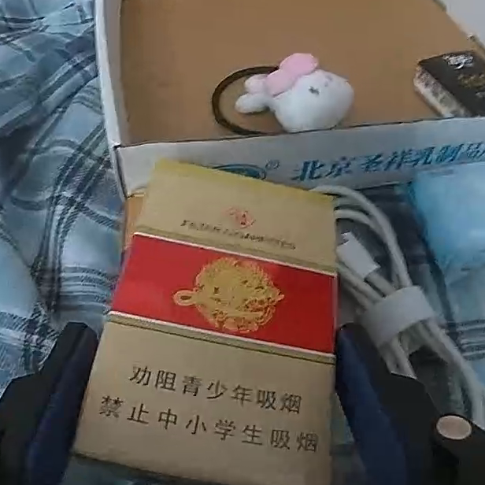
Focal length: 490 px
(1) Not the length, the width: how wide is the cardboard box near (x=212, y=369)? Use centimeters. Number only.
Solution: 5.3
